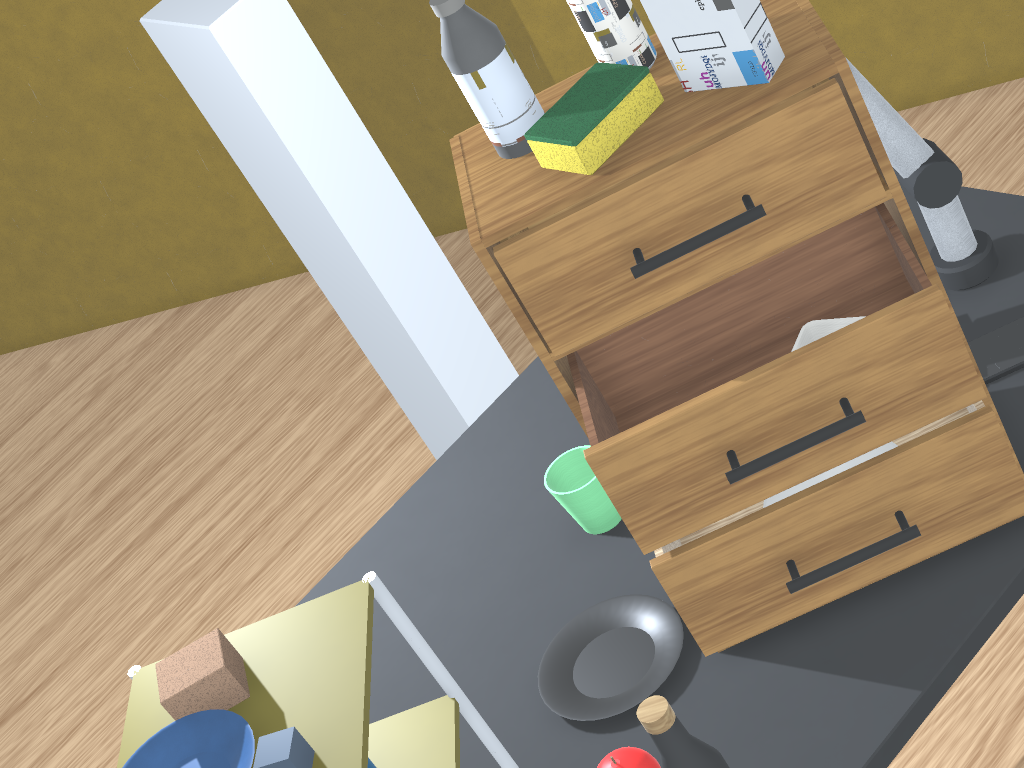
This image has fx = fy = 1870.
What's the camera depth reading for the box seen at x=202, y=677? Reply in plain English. The range from the camera to the box seen at x=202, y=677 is 1.68 metres.
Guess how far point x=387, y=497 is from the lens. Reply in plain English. Point x=387, y=497 has a depth from the camera of 4.14 metres.
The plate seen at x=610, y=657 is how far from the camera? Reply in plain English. The estimated depth of the plate seen at x=610, y=657 from the camera is 2.06 metres.
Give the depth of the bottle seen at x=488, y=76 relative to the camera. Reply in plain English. The distance between the lens and the bottle seen at x=488, y=76 is 1.70 metres.
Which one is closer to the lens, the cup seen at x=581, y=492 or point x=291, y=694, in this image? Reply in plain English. Between the cup seen at x=581, y=492 and point x=291, y=694, the one more in the foreground is point x=291, y=694.
